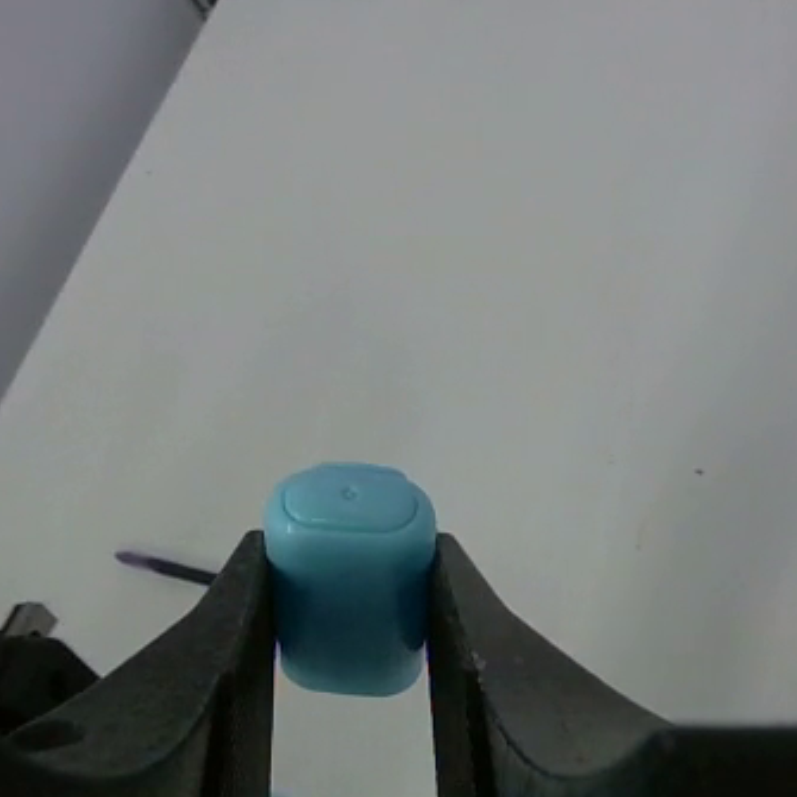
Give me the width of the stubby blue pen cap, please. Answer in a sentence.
A gripper closing on the stubby blue pen cap needs an opening of about 2.1cm.

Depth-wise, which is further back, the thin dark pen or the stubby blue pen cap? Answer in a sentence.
Checking the thin dark pen against the stubby blue pen cap, the farther from the camera turns out to be the thin dark pen.

